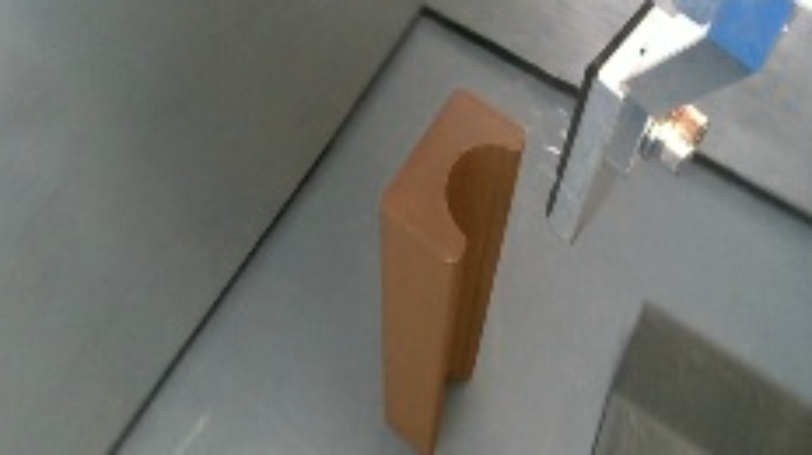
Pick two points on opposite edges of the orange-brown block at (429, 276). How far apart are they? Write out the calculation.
Real span ≈ 15.0 cm
Edge pixels: (395, 433), (470, 94)
Span in the image = sqrt((470 - 395)^2 + (433 - 94)^2) = 347 px
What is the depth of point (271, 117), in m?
0.338
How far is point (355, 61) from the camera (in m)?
0.383
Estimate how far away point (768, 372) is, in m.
0.305
